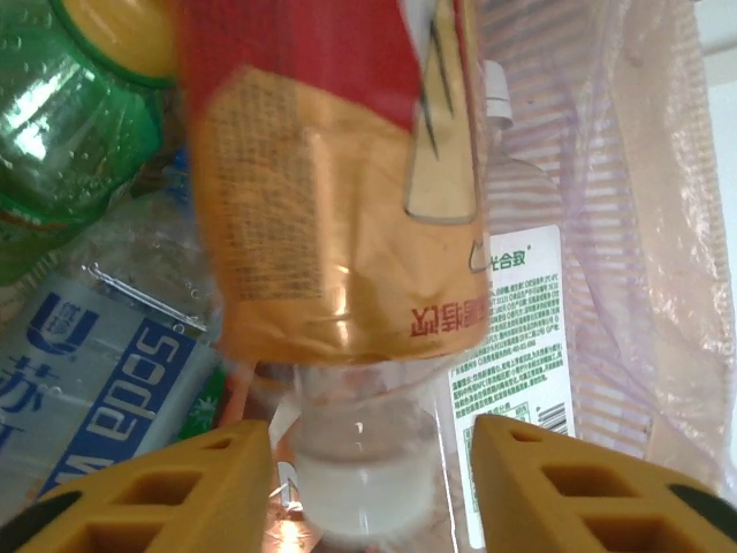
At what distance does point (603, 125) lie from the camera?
0.12 m

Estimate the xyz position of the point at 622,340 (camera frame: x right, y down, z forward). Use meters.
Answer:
(0.094, 0.024, 0.163)

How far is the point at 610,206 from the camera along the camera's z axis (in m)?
0.14

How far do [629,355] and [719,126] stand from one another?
1.004ft

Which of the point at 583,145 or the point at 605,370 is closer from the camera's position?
the point at 583,145

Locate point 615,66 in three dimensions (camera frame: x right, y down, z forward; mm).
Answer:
(64, -53, 113)

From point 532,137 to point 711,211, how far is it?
0.05 m

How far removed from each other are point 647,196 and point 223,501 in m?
0.14

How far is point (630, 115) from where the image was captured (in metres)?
0.12

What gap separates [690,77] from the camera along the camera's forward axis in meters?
0.11

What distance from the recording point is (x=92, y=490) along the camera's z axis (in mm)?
65

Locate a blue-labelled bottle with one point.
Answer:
[105,381]

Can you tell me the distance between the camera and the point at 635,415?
16.4 centimetres

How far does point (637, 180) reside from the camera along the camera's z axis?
13.0 centimetres

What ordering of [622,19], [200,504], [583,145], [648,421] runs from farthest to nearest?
[648,421], [583,145], [622,19], [200,504]

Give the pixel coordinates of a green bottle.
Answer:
(69, 138)

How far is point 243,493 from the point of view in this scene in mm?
76

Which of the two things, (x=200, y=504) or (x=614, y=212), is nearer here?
(x=200, y=504)

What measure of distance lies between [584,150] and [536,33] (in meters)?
0.04
